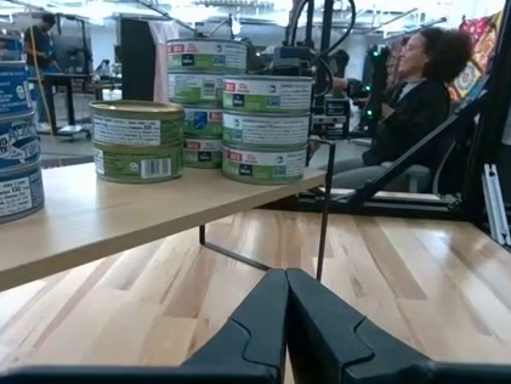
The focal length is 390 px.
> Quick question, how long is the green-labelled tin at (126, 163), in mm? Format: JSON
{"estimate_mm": 77}
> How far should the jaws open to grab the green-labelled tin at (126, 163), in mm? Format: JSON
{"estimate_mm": 30}
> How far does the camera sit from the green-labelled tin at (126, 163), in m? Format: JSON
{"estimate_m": 0.340}
